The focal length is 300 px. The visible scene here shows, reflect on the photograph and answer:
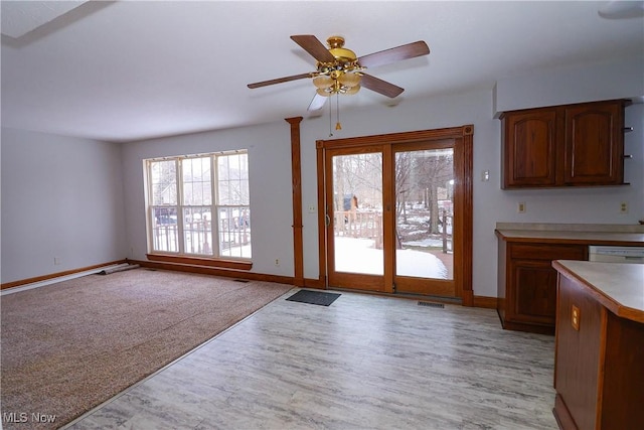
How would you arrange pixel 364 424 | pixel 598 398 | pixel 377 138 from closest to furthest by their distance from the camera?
pixel 598 398 → pixel 364 424 → pixel 377 138

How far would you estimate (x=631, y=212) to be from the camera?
9.44ft

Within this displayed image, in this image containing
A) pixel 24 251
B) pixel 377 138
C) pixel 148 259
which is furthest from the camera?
pixel 148 259

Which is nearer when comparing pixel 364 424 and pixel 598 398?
pixel 598 398

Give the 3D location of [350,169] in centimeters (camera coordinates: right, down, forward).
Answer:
(39, -61, 404)

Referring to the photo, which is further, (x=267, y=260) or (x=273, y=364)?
(x=267, y=260)

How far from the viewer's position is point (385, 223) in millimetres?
3854

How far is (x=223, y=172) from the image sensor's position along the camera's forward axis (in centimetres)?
505

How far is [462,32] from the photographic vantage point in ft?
6.95

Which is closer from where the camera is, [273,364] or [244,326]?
[273,364]

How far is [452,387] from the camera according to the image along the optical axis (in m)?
2.03

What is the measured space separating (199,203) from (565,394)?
5.23 meters

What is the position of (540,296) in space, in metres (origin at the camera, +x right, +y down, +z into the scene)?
(2.00, 0.74, 2.71)

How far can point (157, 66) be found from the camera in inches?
100

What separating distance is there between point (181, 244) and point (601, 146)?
594 cm

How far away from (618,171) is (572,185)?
0.35m

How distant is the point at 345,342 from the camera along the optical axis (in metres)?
2.67

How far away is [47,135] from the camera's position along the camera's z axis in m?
4.73

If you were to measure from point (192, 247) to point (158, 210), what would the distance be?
106 cm

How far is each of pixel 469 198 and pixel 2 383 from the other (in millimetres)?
4394

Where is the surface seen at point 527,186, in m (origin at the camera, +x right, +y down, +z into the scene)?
(2.07, -0.28, 2.99)

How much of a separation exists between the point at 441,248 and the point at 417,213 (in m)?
0.51

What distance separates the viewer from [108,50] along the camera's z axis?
7.40ft
